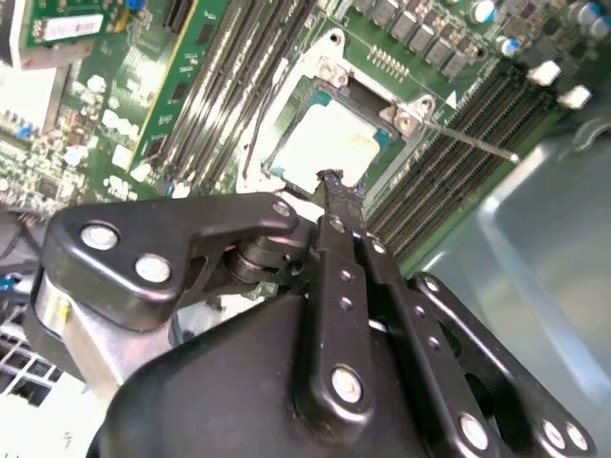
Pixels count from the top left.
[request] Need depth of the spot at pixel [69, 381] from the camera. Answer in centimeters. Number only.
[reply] 24.3
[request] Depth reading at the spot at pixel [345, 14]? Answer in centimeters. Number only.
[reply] 17.2
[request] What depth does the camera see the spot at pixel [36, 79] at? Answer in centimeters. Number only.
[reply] 18.6
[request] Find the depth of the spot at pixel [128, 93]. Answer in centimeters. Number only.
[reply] 19.7
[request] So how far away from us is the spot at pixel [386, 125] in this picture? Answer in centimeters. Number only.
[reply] 19.5
